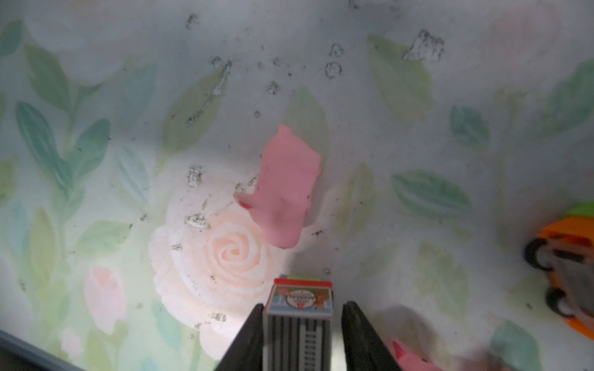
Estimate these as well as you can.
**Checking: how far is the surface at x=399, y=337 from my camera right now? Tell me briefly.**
Close to 0.105 m.

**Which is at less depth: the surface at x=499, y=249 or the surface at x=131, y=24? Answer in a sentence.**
The surface at x=499, y=249 is nearer.

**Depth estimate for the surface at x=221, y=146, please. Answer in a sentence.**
It's about 0.114 m away.

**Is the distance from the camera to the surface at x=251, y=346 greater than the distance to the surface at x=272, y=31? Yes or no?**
no

